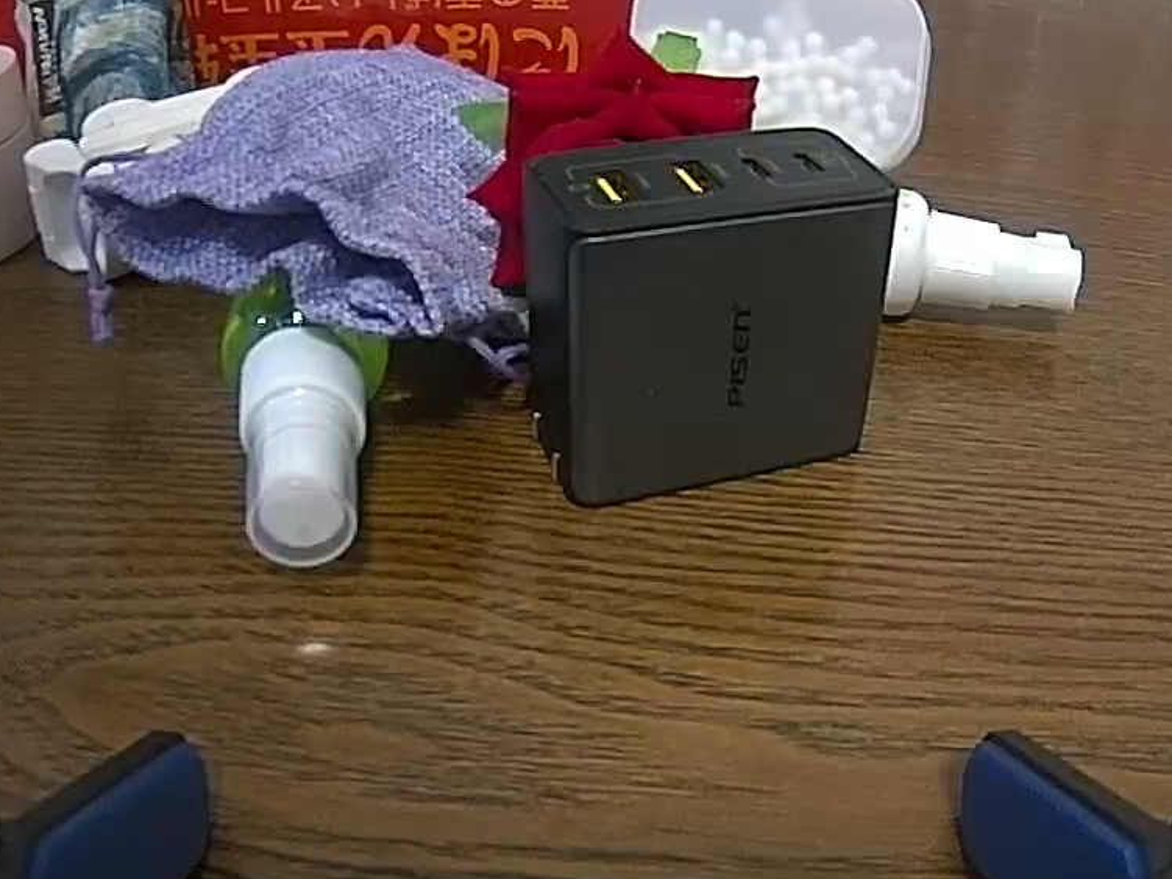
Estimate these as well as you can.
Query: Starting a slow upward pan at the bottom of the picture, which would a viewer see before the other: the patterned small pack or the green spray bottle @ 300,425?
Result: the green spray bottle
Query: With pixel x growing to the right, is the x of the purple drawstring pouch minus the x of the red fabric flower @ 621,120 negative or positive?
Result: negative
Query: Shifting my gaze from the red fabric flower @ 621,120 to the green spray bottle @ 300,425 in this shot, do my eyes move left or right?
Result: left
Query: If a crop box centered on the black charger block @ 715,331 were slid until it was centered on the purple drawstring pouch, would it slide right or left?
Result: left
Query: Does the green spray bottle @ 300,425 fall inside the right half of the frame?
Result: no
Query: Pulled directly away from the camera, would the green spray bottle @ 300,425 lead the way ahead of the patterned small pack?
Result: no
